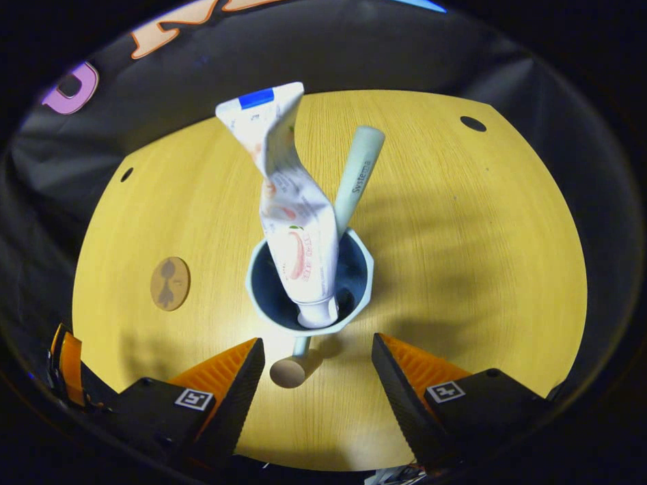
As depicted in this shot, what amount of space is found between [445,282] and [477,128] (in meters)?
0.341

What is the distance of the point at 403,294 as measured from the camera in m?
0.196

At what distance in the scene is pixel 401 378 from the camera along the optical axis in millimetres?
82

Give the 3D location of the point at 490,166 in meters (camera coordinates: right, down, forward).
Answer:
(0.255, -0.134, 0.242)

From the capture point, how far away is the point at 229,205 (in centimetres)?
26.4

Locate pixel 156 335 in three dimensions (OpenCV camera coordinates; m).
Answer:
(-0.225, 0.141, 0.207)

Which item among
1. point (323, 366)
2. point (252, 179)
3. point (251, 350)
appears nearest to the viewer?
point (251, 350)

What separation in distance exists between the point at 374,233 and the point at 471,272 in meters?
0.117

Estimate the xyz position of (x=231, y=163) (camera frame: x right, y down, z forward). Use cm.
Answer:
(-14.1, -14.0, 29.8)

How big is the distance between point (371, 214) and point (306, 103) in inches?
12.16

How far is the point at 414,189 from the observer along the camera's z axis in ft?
0.785

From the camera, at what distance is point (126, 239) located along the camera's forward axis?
0.910ft

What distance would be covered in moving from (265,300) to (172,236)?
0.232 m

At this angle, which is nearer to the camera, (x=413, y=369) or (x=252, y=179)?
(x=413, y=369)

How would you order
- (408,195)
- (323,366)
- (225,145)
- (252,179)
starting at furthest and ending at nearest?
(225,145), (252,179), (408,195), (323,366)

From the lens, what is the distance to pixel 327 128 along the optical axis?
0.987 ft

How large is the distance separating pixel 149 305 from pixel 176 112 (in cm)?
50.2

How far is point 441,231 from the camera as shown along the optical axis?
0.704 ft

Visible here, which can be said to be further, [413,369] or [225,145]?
[225,145]

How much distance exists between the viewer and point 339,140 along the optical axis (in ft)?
0.937

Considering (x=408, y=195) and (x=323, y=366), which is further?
(x=408, y=195)

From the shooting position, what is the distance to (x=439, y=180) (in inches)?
9.46

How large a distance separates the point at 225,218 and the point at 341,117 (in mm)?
261
